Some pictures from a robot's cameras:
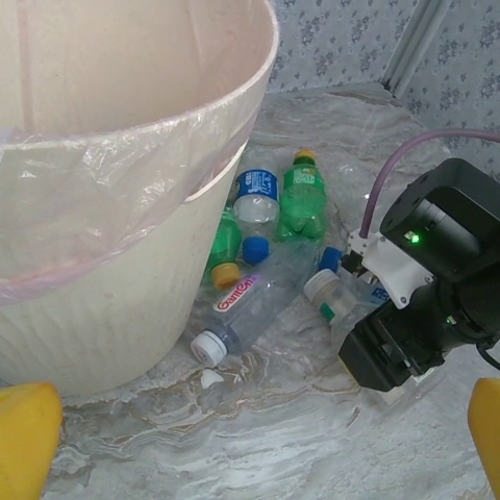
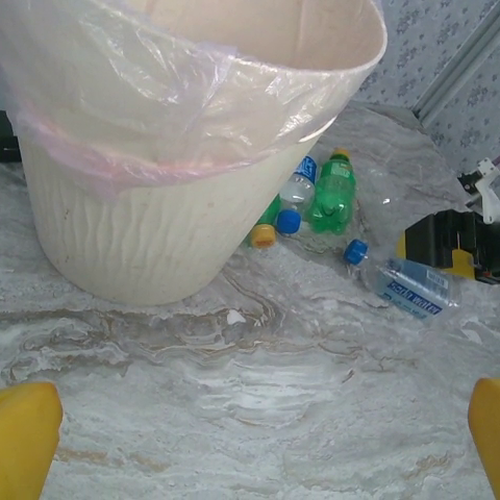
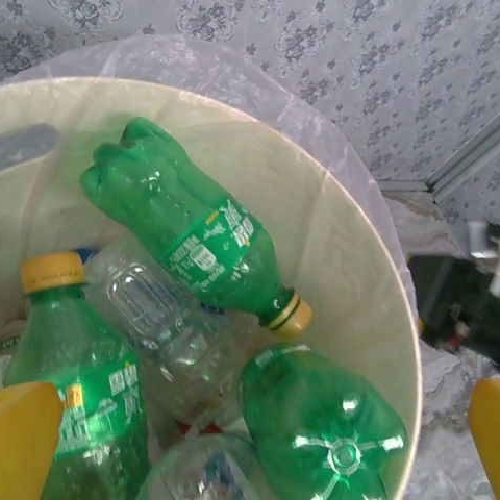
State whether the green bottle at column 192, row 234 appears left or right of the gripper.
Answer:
left
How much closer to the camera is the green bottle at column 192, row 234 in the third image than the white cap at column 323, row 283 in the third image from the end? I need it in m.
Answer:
0.229
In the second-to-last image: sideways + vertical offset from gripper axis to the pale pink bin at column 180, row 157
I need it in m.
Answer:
left 0.046, up 0.019
